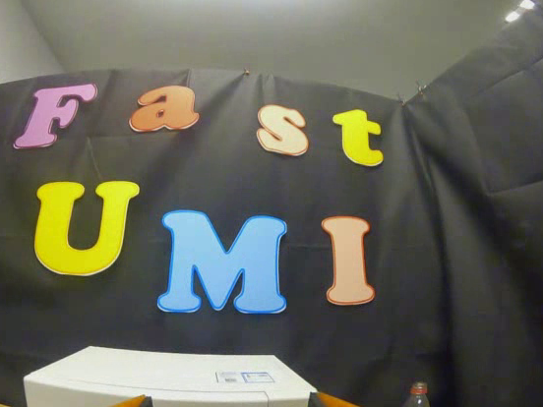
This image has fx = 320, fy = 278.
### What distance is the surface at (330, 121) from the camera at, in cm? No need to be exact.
I'd say 117cm.

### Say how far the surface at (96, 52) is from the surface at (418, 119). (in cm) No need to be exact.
It's about 222cm.

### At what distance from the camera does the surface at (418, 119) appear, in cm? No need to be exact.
Close to 120cm.

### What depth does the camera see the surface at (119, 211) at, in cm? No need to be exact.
About 82cm.

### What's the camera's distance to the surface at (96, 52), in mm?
It's 1950mm away.

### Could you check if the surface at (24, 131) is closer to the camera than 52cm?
no

